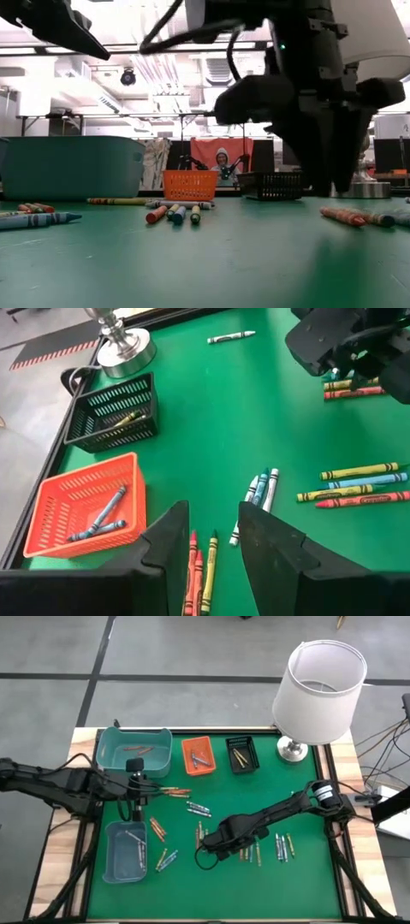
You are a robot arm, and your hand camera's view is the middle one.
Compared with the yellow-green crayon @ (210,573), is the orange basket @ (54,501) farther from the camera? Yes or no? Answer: yes
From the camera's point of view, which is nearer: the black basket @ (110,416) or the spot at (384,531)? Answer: Looks like the spot at (384,531).
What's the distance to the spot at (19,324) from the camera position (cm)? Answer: That's 354.0 centimetres.
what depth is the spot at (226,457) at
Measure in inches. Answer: Roughly 15.3 inches from the viewpoint.
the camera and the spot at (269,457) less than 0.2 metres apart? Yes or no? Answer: no
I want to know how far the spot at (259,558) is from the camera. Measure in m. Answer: 0.082 metres or so.
